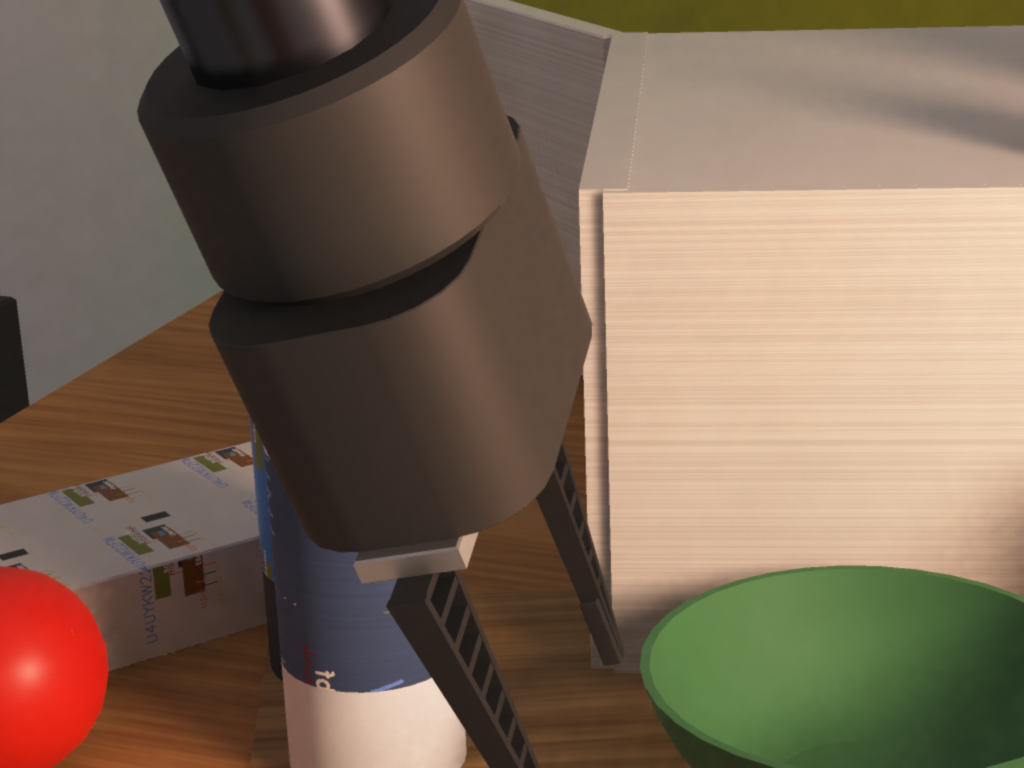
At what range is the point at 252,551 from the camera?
78.4 centimetres

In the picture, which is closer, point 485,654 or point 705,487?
point 485,654

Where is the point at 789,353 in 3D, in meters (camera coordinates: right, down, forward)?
(0.095, -0.010, 0.701)

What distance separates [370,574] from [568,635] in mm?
360

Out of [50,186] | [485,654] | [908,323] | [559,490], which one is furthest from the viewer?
[50,186]

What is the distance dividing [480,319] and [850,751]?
331 millimetres

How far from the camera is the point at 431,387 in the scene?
1.315ft

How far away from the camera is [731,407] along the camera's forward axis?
0.710 metres

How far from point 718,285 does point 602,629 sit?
0.197 metres

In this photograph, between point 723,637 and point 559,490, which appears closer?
point 559,490

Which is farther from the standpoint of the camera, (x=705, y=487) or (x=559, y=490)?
(x=705, y=487)

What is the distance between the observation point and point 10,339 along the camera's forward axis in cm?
209.2

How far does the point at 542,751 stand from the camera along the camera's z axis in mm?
697

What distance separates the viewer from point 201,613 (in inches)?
30.68

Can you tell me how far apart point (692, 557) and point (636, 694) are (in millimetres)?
53

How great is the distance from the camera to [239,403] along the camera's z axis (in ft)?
3.394

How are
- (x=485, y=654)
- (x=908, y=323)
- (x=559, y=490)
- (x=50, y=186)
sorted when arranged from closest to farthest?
(x=485, y=654) < (x=559, y=490) < (x=908, y=323) < (x=50, y=186)

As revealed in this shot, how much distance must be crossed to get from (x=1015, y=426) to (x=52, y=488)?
1.473ft

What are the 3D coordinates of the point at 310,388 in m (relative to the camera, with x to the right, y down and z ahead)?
(-0.040, 0.001, 0.404)

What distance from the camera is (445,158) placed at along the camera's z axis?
397 millimetres

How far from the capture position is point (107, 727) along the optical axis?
28.55 inches

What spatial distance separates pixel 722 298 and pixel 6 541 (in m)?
0.295

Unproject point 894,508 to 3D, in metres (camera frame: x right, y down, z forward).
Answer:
(0.133, 0.043, 0.717)
